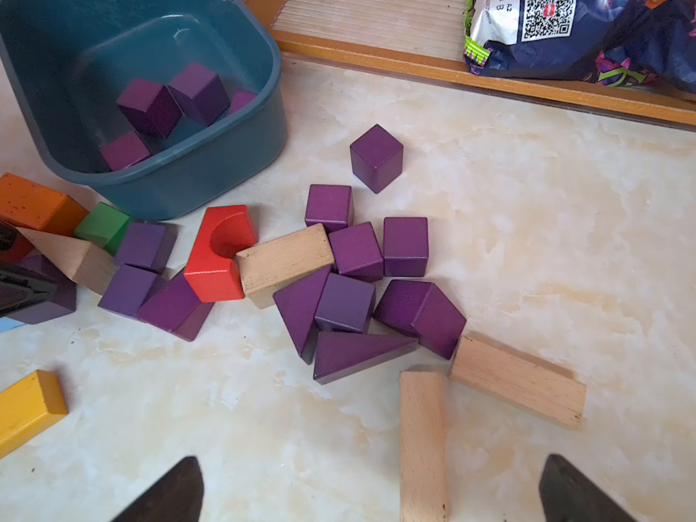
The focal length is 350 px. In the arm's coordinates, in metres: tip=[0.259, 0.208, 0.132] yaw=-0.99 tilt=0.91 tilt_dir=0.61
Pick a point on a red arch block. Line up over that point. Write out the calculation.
Red arch block: pixel (228, 233)
Spot straight below the gripper: (377, 468)
Offset right in the picture ≈ -0.102 m
Offset up in the picture ≈ 0.136 m
Picture right, in the arm's axes = (cos(yaw), sin(yaw)) = (cos(-0.99), sin(-0.99)) = (0.549, -0.836)
Picture up, in the arm's axes = (-sin(yaw), cos(yaw)) = (0.836, 0.549)
Move = offset right · picture right + offset up · picture up = -0.102 · (0.549, -0.836) + 0.136 · (0.836, 0.549) = (0.058, 0.160) m
New position = tip + move = (0.259, 0.208) + (0.058, 0.160) = (0.317, 0.368) m
Distance to move = √(0.058² + 0.160²) = 0.170 m
Lined up already (within 0.02 m)? 0.170 ≥ 0.02, so no
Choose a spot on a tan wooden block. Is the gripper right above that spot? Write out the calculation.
Tan wooden block: pixel (491, 368)
Spot straight below the gripper: (377, 468)
Offset right in the picture ≈ 0.069 m
Offset up in the picture ≈ 0.050 m
Picture right, in the arm's axes = (cos(yaw), sin(yaw)) = (cos(-0.99), sin(-0.99)) = (0.549, -0.836)
Picture up, in the arm's axes = (-sin(yaw), cos(yaw)) = (0.836, 0.549)
Move = offset right · picture right + offset up · picture up = 0.069 · (0.549, -0.836) + 0.050 · (0.836, 0.549) = (0.080, -0.030) m
New position = tip + move = (0.259, 0.208) + (0.080, -0.030) = (0.339, 0.178) m
Distance to move = √(0.080² + (-0.030)²) = 0.085 m
Lined up (within 0.02 m)? 0.085 ≥ 0.02, so no
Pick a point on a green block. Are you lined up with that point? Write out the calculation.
Green block: pixel (107, 222)
Spot straight below the gripper: (377, 468)
Offset right in the picture ≈ -0.196 m
Offset up in the picture ≈ 0.149 m
Picture right, in the arm's axes = (cos(yaw), sin(yaw)) = (cos(-0.99), sin(-0.99)) = (0.549, -0.836)
Picture up, in the arm's axes = (-sin(yaw), cos(yaw)) = (0.836, 0.549)
Move = offset right · picture right + offset up · picture up = -0.196 · (0.549, -0.836) + 0.149 · (0.836, 0.549) = (0.017, 0.246) m
New position = tip + move = (0.259, 0.208) + (0.017, 0.246) = (0.276, 0.454) m
Distance to move = √(0.017² + 0.246²) = 0.247 m
Lined up (within 0.02 m)? 0.247 ≥ 0.02, so no
